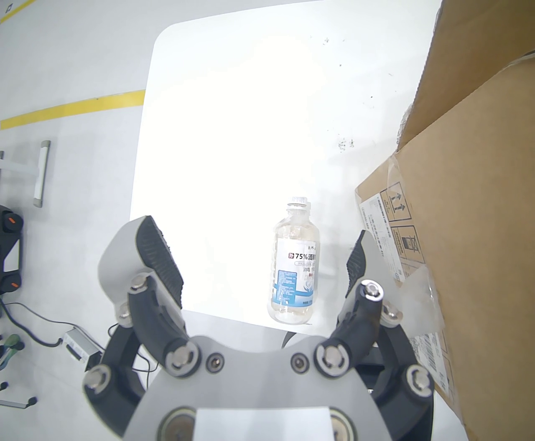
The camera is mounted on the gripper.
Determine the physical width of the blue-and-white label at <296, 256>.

5.4 centimetres

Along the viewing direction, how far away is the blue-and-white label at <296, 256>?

26.9 centimetres

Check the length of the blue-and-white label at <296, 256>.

8.9 centimetres

